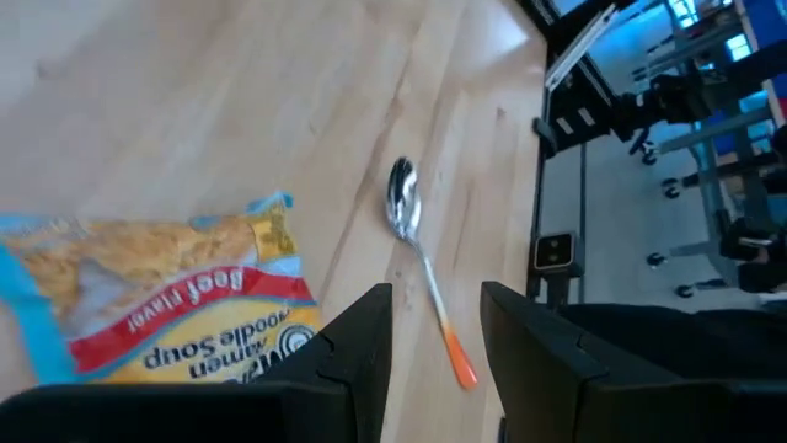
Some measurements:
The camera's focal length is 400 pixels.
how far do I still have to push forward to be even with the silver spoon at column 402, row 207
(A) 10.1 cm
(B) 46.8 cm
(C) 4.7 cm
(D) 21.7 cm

D

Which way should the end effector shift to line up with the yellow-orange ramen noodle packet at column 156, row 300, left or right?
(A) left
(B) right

A

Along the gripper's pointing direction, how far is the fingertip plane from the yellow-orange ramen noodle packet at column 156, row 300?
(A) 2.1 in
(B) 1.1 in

A

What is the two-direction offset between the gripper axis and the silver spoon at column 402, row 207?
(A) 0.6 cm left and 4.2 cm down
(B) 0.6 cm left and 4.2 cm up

A

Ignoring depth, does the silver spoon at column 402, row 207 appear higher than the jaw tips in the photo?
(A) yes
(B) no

A

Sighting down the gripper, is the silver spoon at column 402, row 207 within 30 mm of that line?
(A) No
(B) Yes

A

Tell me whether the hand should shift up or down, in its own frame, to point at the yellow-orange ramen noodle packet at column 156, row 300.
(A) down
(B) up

A

